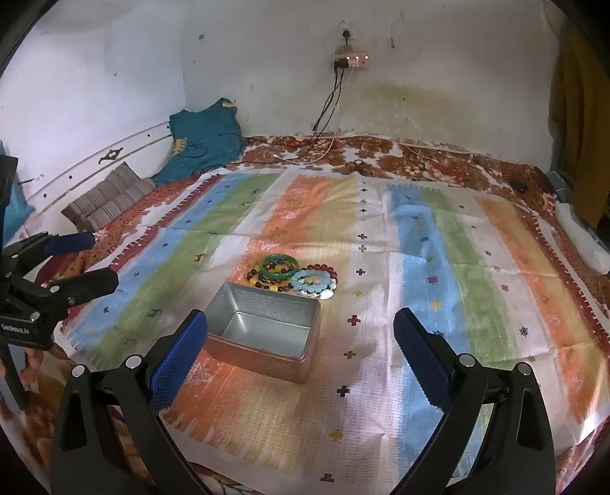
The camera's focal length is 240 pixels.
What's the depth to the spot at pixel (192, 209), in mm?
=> 653 mm.
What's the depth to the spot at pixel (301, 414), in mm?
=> 221 mm.
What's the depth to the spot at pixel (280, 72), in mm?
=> 907 mm.
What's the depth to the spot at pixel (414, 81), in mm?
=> 760 mm.
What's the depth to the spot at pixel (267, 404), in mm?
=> 233 mm.
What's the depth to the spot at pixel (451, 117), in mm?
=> 798 mm.
